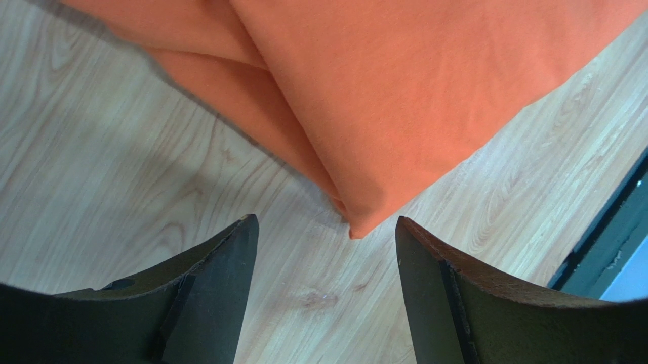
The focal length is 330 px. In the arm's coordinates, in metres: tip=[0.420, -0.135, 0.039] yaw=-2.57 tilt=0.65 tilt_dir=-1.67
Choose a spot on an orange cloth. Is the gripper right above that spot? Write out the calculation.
Orange cloth: pixel (372, 86)
Going straight down, the gripper lands at: (304, 203)
Gap right in the picture ~ 0.014 m
Gap up in the picture ~ 0.061 m
Picture right, in the arm's axes = (cos(yaw), sin(yaw)) = (cos(-2.57), sin(-2.57)) = (-0.841, -0.541)
Picture up, in the arm's axes = (-sin(yaw), cos(yaw)) = (0.541, -0.841)
Move = gap right * picture right + gap up * picture up = 0.014 * (-0.841, -0.541) + 0.061 * (0.541, -0.841) = (0.021, -0.059) m
Goal = tip + move = (0.420, -0.135) + (0.021, -0.059) = (0.441, -0.194) m
Length of the move = sqrt(0.021**2 + (-0.059)**2) = 0.063 m
Lined up (within 0.02 m)? 0.063 >= 0.02, so no
